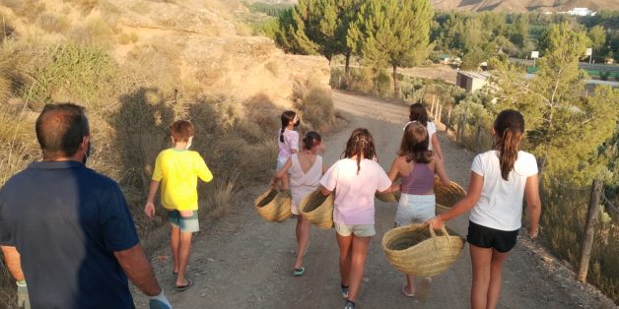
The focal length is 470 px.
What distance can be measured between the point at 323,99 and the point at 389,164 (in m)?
6.70

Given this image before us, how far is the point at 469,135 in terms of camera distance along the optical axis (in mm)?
15879

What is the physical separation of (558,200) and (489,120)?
893 cm

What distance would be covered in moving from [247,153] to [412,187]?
6057 millimetres

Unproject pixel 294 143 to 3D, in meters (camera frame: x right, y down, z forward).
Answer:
(-0.20, -0.15, 6.33)

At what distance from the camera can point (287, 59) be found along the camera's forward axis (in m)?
19.7

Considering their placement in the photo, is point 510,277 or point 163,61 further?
point 163,61

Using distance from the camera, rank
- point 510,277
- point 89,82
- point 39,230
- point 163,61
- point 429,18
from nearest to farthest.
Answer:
point 39,230 < point 510,277 < point 89,82 < point 163,61 < point 429,18

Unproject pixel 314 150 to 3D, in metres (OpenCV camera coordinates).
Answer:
(0.07, -0.05, 5.35)

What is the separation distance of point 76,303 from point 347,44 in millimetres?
32904

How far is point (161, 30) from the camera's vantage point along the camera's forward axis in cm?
1586

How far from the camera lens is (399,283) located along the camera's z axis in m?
5.56

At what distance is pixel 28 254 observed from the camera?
247 centimetres

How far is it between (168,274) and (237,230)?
173 cm

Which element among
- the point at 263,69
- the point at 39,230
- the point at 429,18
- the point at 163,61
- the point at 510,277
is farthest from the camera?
the point at 429,18

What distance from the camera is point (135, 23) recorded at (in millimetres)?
15544

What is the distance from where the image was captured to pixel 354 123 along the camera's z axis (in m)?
19.8

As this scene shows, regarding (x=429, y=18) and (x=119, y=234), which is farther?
(x=429, y=18)

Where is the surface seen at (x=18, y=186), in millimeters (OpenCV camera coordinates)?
(-1432, 160, 2418)

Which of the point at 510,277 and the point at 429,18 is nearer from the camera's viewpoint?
the point at 510,277

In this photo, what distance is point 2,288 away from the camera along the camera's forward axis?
178 inches

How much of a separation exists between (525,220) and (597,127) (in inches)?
306

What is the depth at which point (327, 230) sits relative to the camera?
7298 mm
